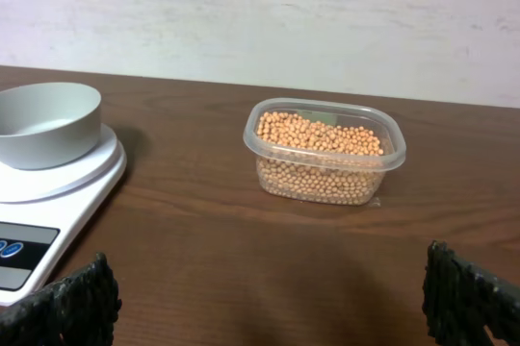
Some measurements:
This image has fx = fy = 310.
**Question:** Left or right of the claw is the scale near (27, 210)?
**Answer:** To grasp the scale near (27, 210), the jaws have to slide left.

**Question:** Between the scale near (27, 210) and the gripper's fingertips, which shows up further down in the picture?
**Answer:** In the picture, the gripper's fingertips appear further down.

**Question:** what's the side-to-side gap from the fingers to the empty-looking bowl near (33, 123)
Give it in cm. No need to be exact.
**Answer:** With respect to the gripper tips, the lateral displacement of the empty-looking bowl near (33, 123) is 26 cm left.

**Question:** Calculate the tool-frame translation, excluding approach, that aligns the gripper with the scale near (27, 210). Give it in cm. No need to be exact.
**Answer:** The alignment correction needed for the scale near (27, 210) in the end effector's frame is 21 cm left and 8 cm down.

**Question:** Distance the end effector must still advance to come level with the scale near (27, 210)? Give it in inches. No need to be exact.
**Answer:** To be level with the scale near (27, 210), the gripper must still advance 7 in.

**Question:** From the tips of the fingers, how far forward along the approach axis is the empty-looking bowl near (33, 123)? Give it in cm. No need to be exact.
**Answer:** In the gripper's forward direction, the gap from the tips to the empty-looking bowl near (33, 123) measures 27 cm.

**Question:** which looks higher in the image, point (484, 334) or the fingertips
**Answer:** In the image, the fingertips appear higher than point (484, 334).

